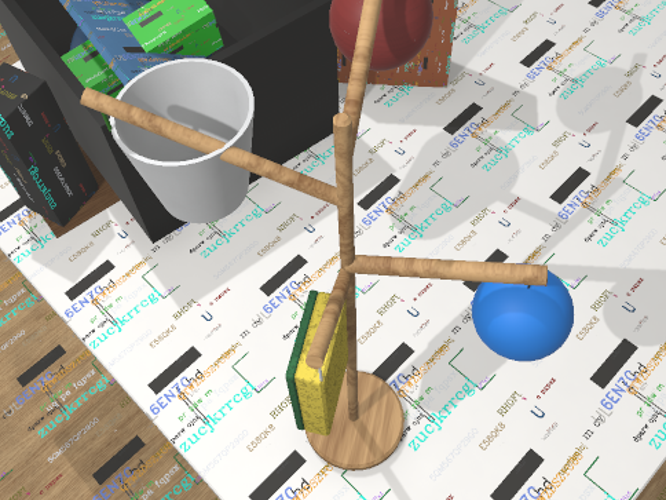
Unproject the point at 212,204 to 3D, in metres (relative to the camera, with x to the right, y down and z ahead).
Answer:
(-0.078, -0.029, 0.463)

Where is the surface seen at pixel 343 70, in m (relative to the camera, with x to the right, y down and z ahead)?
(0.015, -0.254, 1.018)

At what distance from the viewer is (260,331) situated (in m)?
0.83

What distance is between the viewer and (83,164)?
2.958 ft

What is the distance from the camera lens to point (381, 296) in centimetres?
85.1

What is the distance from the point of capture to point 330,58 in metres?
0.88

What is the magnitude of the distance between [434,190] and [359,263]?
0.46 metres

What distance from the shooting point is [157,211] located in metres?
0.86

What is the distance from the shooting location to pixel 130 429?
153.4 cm

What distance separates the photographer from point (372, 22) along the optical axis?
405mm

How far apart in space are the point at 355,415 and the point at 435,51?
1.653ft

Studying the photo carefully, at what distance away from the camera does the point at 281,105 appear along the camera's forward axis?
2.874 feet

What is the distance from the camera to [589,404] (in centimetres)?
77.5

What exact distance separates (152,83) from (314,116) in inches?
19.23

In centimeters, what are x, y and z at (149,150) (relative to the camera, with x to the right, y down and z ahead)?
(-12.4, -6.7, 47.8)

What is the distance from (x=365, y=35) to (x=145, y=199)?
0.50 m
